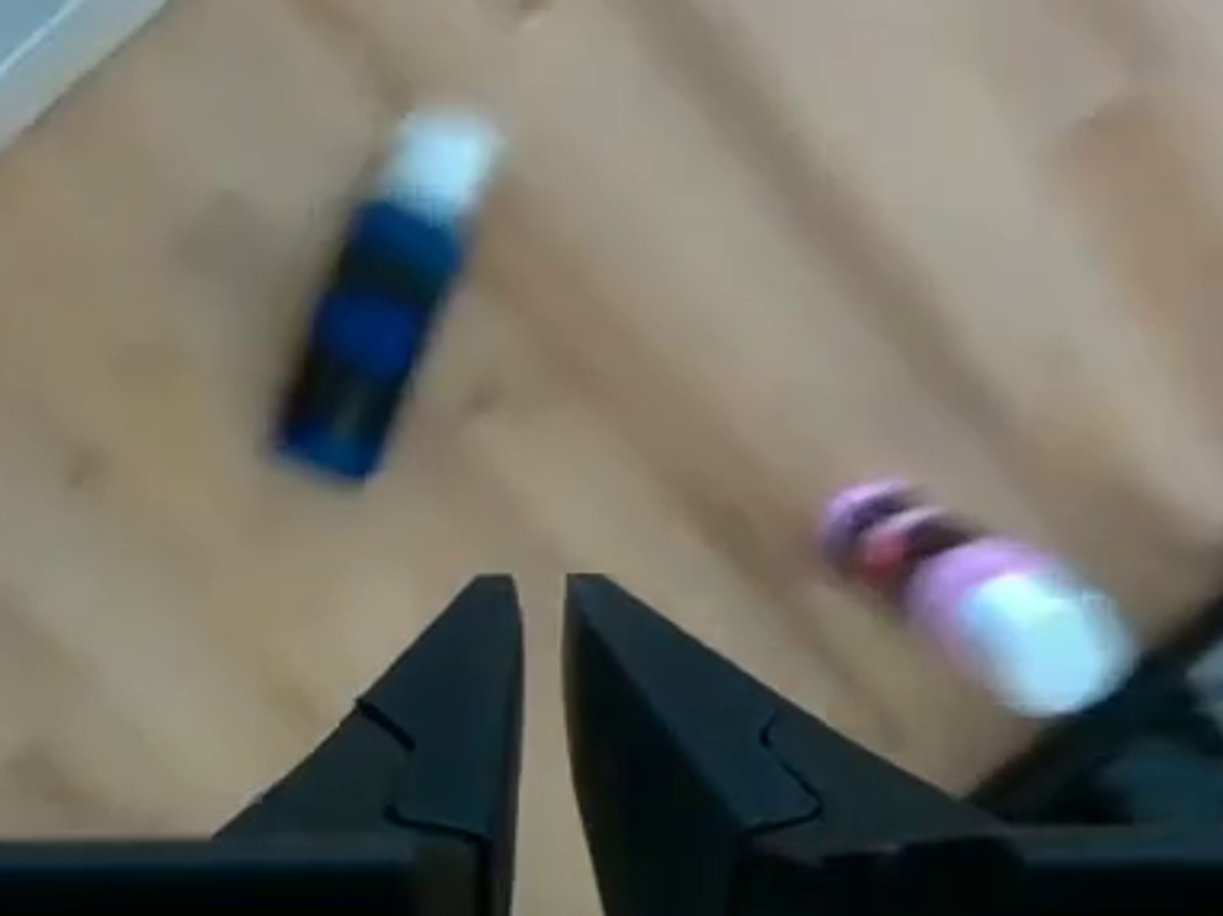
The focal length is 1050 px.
Swinging the camera left or right would put the pink bottle located at (981,594) farther from the centre of view. Which is it?
Answer: left
When a scanner sweeps this picture from top to bottom, does it reach the pink bottle located at (981,594) later than the blue bottle located at (369,315)?
Answer: yes
If the picture were mirrored horizontally, on which side of the pink bottle located at (981,594) would the blue bottle located at (369,315) show up, left or right?
Answer: right
